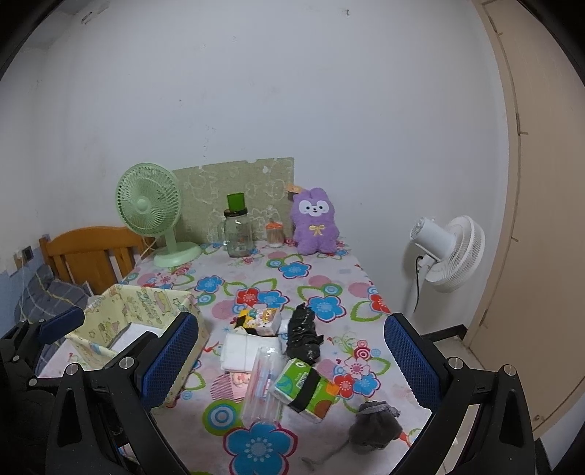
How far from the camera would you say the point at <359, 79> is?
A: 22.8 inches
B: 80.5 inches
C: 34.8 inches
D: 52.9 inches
A: 22.8 inches
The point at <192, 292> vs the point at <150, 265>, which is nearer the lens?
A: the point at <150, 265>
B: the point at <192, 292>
B: the point at <192, 292>
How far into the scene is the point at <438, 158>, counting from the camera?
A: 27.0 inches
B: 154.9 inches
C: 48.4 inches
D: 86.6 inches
A: 27.0 inches
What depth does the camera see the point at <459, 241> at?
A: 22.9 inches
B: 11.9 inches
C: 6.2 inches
A: 22.9 inches
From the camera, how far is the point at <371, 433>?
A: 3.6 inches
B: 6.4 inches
B: 6.4 inches
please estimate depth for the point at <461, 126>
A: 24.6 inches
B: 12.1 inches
A: 24.6 inches
